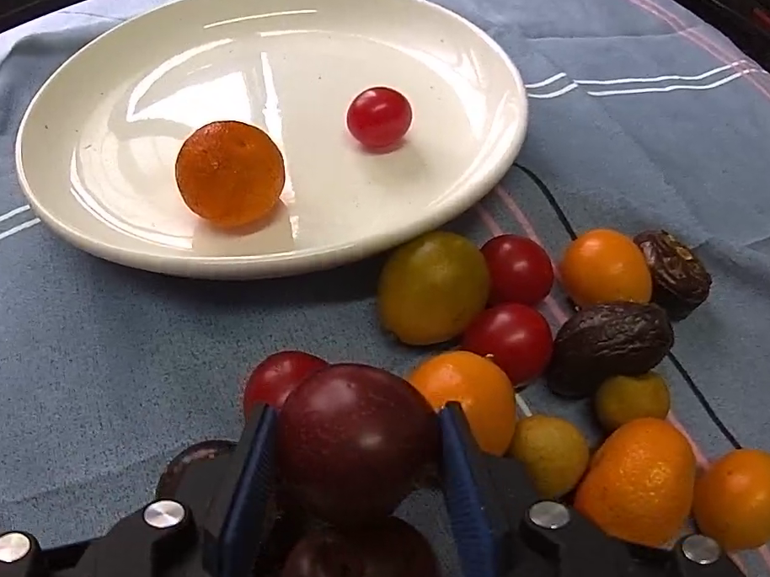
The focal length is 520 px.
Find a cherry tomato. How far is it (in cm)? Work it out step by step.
Pixel: (380, 117)
Endpoints: (349, 105), (406, 133)
Size in the image = sqrt((406 - 349)^2 + (133 - 105)^2) = 64 px
True size: about 2.9 cm
Depth = focal length * true size / size in the image = 520 * 2.9 / 64 = 23.6 cm
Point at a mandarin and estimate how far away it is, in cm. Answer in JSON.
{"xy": [231, 174], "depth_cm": 18.6}
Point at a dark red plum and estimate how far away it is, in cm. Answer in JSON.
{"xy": [355, 452], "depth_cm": 10.5}
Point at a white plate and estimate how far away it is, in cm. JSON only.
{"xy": [447, 208], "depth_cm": 17.8}
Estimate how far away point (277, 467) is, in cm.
11.2
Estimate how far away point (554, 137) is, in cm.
26.7
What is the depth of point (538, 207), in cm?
22.5
